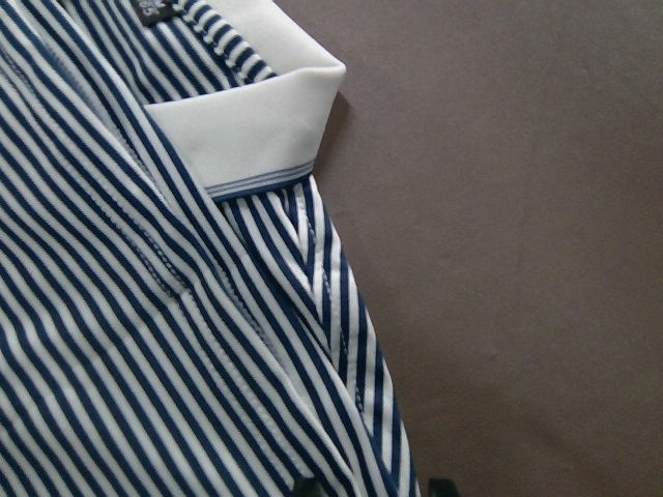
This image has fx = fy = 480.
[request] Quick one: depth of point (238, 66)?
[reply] Approximately 17.9 cm
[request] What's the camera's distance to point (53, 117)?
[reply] Approximately 17.9 cm
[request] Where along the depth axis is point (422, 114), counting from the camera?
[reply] Approximately 17.7 cm
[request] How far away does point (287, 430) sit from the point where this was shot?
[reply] Approximately 15.4 cm
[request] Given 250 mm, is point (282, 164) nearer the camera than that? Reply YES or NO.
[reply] YES
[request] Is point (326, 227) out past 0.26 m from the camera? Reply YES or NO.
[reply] NO
